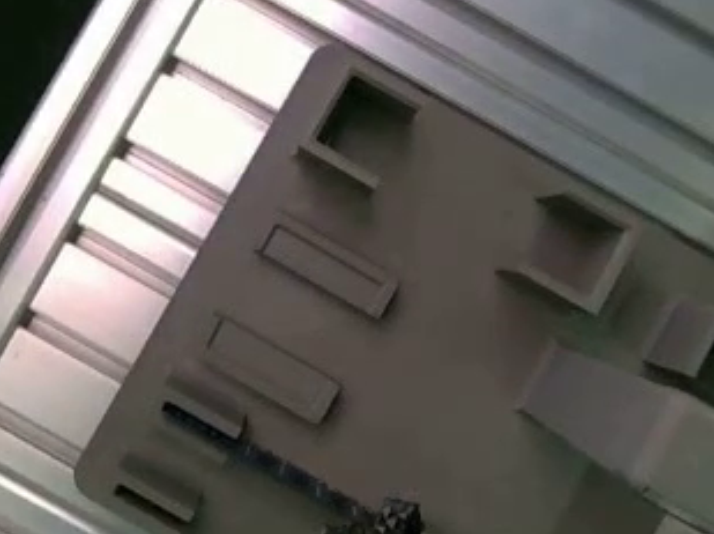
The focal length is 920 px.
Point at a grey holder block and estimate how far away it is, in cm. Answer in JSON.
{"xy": [641, 428], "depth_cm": 24.4}
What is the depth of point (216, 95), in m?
0.38
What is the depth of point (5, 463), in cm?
37.2
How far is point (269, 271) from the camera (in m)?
0.37
